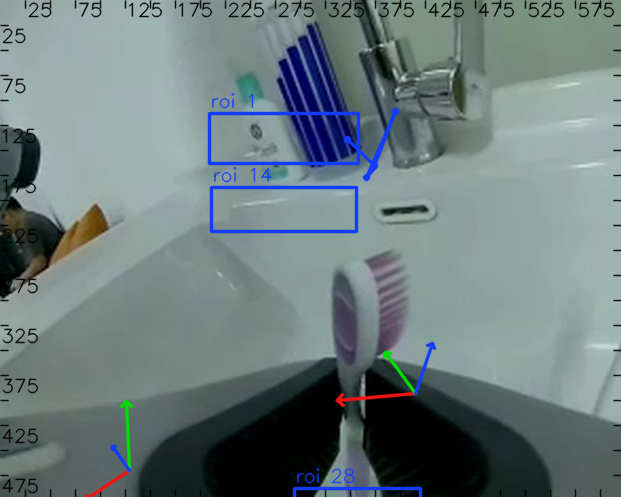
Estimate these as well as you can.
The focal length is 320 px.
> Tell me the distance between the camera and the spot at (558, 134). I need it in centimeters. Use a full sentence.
The estimated depth of the spot at (558, 134) from the camera is 20.1 cm.
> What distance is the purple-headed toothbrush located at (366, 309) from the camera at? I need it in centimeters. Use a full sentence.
Along the camera's viewing axis, the purple-headed toothbrush located at (366, 309) is 10.5 cm out.
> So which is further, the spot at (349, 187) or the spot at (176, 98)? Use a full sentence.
In this photo, of the spot at (349, 187) and the spot at (176, 98), the more distant one is the spot at (176, 98).
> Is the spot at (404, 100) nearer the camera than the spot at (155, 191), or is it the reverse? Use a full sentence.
Of the two, the spot at (404, 100) and the spot at (155, 191), the one nearest the camera is the spot at (404, 100).
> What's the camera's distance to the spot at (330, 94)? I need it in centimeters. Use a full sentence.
The camera sees the spot at (330, 94) at a depth of 27.7 cm.
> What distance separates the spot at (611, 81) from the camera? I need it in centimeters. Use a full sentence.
The camera's distance to the spot at (611, 81) comes out to 17.1 cm.
